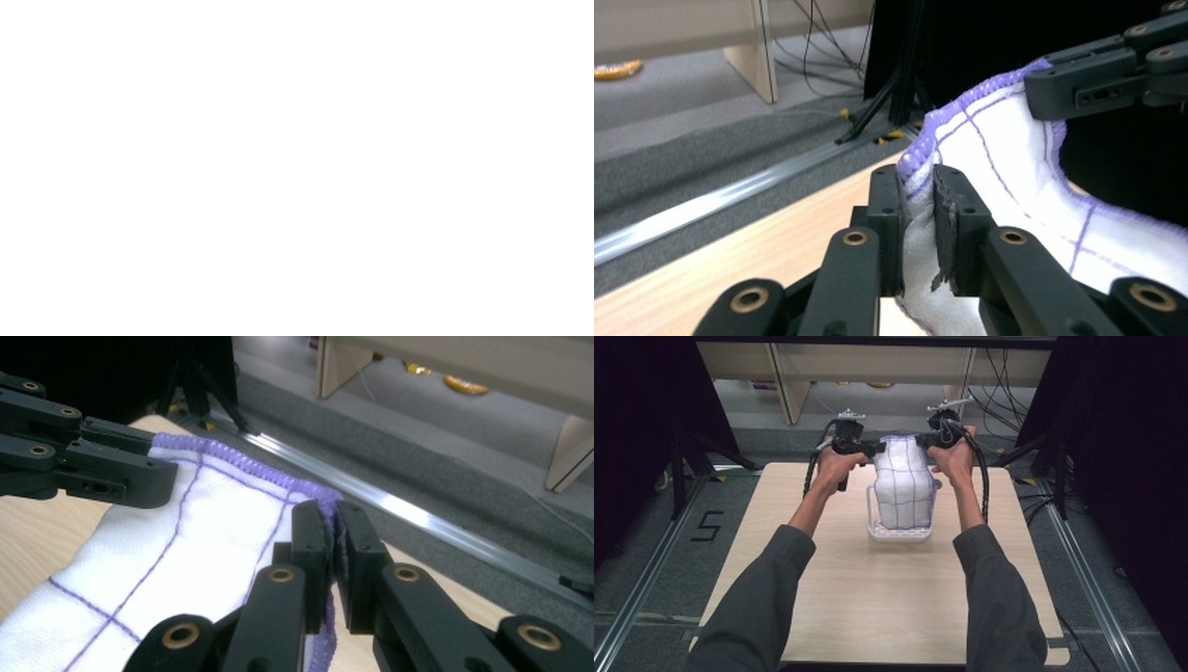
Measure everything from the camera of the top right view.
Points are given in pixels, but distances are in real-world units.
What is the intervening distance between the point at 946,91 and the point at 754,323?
137.2 centimetres

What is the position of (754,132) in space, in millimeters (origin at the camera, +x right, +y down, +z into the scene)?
(-620, -163, 1376)

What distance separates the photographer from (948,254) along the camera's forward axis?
0.078m

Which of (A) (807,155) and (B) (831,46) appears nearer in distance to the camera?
(A) (807,155)

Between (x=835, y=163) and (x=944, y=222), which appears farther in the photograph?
(x=835, y=163)

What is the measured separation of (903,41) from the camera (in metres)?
1.278

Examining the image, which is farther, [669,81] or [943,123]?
[669,81]

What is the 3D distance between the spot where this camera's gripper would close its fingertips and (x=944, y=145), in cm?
2.3

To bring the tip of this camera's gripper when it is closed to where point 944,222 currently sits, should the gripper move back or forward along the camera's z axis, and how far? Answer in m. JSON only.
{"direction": "back", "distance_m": 0.031}

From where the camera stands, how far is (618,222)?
97.5 centimetres

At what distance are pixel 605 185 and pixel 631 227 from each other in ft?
0.780

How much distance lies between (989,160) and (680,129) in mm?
1529

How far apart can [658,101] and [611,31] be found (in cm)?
47.3

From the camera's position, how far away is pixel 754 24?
127.7 cm

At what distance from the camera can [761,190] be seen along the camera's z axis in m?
1.159

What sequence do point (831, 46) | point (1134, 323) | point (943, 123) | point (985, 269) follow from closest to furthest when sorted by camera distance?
point (1134, 323) → point (985, 269) → point (943, 123) → point (831, 46)

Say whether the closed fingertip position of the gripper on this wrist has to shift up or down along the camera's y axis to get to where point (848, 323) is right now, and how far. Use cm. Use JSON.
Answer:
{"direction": "down", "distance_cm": 1.7}

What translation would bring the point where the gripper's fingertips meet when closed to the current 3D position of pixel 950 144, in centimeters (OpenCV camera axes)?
(1.5, -1.7, 1.3)

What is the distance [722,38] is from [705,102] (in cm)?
38.1

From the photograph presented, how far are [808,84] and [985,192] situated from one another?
1741mm

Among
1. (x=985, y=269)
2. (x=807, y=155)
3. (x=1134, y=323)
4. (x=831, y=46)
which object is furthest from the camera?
(x=831, y=46)

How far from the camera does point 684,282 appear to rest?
0.947ft

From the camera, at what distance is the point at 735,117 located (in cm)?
143.2

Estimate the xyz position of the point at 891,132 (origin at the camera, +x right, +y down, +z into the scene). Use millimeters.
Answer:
(3, -179, 1521)

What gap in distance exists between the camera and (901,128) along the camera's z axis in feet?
5.099

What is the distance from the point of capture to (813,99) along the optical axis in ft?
5.333

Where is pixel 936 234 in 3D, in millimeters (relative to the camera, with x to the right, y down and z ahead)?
(14, 20, 94)
